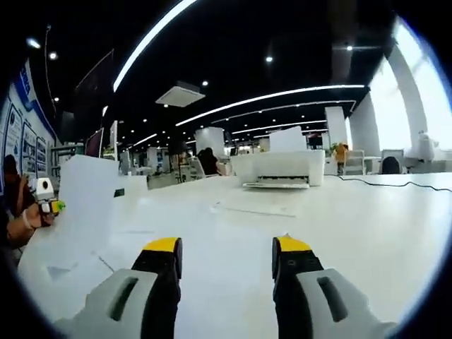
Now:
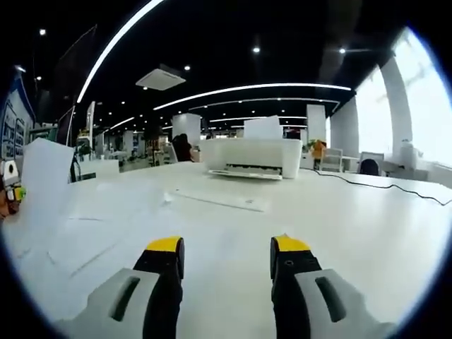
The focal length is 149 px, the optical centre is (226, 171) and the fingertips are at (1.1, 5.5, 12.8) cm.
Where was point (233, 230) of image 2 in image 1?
[266, 237]
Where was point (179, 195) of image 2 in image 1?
[220, 207]
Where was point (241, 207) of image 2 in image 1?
[274, 216]
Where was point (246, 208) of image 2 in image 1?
[279, 216]
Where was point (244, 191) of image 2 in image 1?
[275, 200]
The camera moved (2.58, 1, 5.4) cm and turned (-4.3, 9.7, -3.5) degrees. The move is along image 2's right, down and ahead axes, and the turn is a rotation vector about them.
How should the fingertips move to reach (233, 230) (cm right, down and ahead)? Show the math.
Match in image 1: (266, 237)
Lens distortion: too large to triangulate
Depth ~ 19.8 cm
Right of the camera ~ 1.0 cm
Down from the camera ~ 8.3 cm
Offset = (right, down, depth) - fingertips = (1.0, 8.3, 19.8) - (1.1, 5.5, 12.8) = (-0.1, 2.8, 7.0) cm
Would the fingertips close on that exact spot? no
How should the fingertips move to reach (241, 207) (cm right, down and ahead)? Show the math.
Match in image 1: (274, 216)
Lens distortion: small
Without the rotation = (274, 216) rotated by (4.3, -9.7, 3.5) degrees = (244, 205)
Disparity in x = 244 - 241 = 3 px, too small to triangulate
Depth ~ 27.8 cm
Right of the camera ~ 2.8 cm
Down from the camera ~ 6.9 cm
Offset = (right, down, depth) - fingertips = (2.8, 6.9, 27.8) - (1.1, 5.5, 12.8) = (1.7, 1.4, 15.0) cm
Would the fingertips close on that exact spot? no
